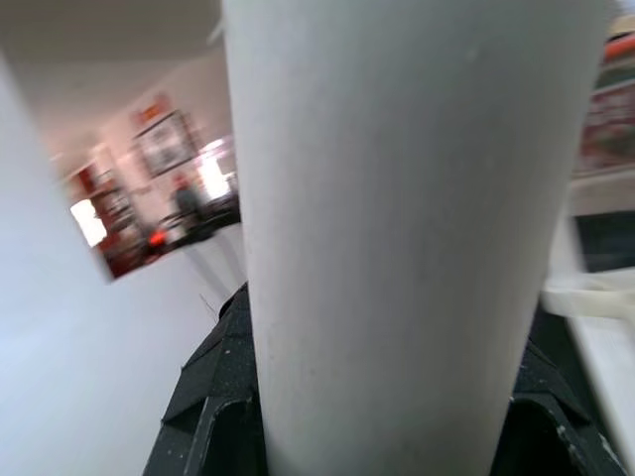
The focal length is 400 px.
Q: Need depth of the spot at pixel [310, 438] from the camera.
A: I'd estimate 5.6 cm.
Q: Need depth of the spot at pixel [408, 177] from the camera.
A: I'd estimate 4.6 cm.
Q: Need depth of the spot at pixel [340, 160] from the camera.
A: I'd estimate 4.6 cm.
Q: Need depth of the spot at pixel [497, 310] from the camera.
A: I'd estimate 5.2 cm.
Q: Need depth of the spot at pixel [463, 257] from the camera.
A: I'd estimate 4.9 cm.
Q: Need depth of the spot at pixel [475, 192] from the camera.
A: I'd estimate 4.6 cm.
